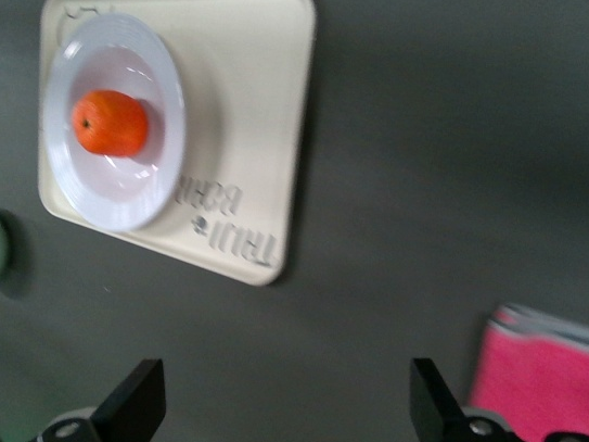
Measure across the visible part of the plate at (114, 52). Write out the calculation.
Actual span ≈ 22.7 cm
Edge pixels: (114, 13), (114, 231)
Apparent span = 231 − 13 = 218 px
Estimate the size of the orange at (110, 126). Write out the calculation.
Actual span ≈ 6.3 cm
Edge pixels: (110, 90), (110, 154)
Apparent span = 154 − 90 = 64 px
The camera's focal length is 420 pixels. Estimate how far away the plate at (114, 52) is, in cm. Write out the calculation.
Distance from the camera = focal length × actual span ÷ apparent span = 420 × 22.7 ÷ 218 = 43.7 cm
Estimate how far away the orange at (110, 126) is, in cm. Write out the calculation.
Distance from the camera = focal length × actual span ÷ apparent span = 420 × 6.3 ÷ 64 = 41.3 cm
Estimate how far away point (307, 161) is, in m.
0.365
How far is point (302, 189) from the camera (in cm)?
37.0
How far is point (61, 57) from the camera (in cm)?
48.2
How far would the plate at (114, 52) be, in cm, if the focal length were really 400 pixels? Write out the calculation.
Distance from the camera = focal length × actual span ÷ apparent span = 400 × 22.7 ÷ 218 = 41.7 cm
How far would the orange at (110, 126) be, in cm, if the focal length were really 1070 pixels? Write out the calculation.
Distance from the camera = focal length × actual span ÷ apparent span = 1070 × 6.3 ÷ 64 = 105.3 cm
